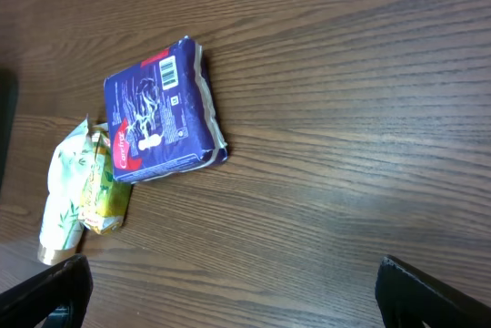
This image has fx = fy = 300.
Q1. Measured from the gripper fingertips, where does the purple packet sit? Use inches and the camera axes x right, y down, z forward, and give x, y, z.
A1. -2.6, -2.6, 7.9

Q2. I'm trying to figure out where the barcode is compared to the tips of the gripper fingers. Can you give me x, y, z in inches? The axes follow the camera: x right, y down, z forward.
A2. -2.5, -4.9, 7.9

